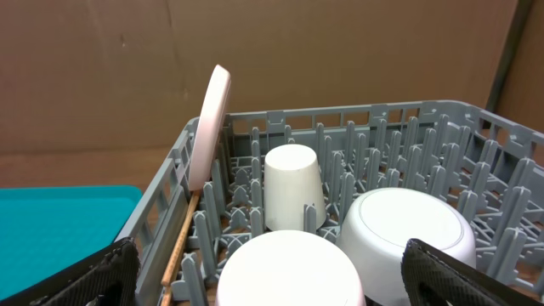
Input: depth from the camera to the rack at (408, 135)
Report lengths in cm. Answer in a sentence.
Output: Seen from the camera, the rack at (408, 135) lies at a depth of 46.3 cm.
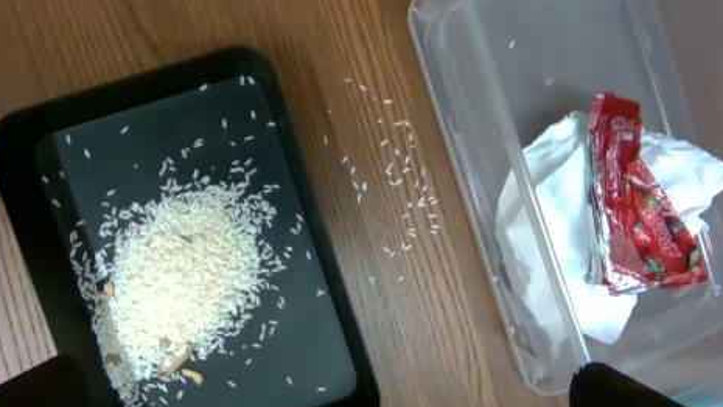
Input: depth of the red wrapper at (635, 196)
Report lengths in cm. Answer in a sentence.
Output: Seen from the camera, the red wrapper at (635, 196) lies at a depth of 34.3 cm.
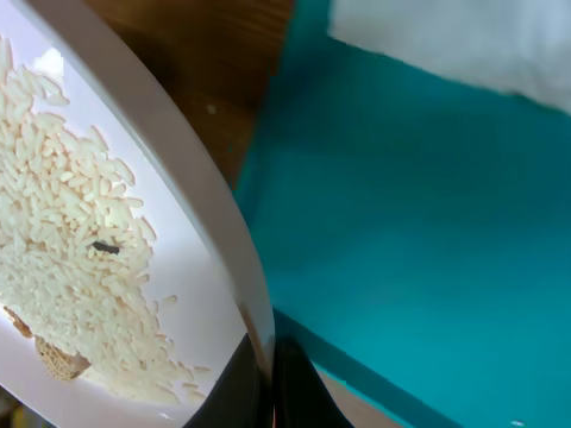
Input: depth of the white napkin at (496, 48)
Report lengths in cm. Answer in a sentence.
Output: Seen from the camera, the white napkin at (496, 48) lies at a depth of 16.6 cm.
